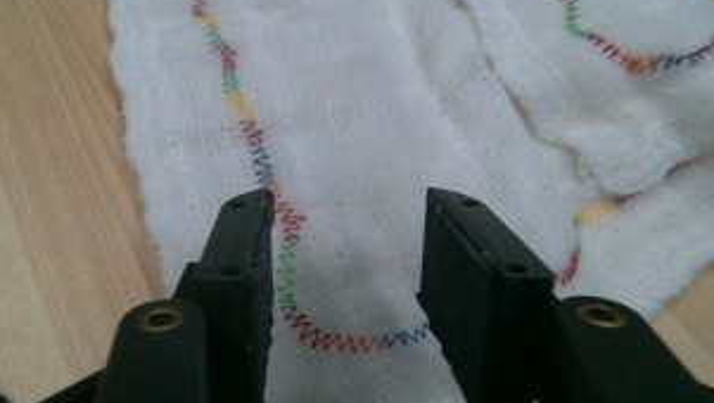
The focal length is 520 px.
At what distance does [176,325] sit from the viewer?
64mm

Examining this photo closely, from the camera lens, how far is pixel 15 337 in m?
0.11

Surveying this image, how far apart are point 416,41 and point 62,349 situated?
0.442ft

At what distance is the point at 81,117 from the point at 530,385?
0.421 feet

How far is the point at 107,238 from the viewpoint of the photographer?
0.12 m

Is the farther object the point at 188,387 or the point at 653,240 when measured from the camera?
the point at 653,240

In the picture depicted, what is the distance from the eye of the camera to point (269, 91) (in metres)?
0.15

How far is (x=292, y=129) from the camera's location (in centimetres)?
14.7

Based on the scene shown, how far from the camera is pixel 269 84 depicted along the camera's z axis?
0.15m

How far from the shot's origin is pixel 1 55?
141 millimetres

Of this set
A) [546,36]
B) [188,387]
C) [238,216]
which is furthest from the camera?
[546,36]

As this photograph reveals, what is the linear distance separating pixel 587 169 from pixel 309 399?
103 mm

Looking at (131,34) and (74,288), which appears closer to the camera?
(74,288)

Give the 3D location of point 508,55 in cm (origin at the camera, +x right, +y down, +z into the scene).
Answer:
(4.7, -4.6, 16.6)

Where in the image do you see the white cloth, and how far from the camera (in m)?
(349, 88), 0.157 m

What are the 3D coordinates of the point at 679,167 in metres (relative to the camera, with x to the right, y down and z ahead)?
(0.095, -0.010, 0.163)

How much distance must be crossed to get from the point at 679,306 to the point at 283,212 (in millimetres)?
106

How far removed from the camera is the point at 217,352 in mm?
70
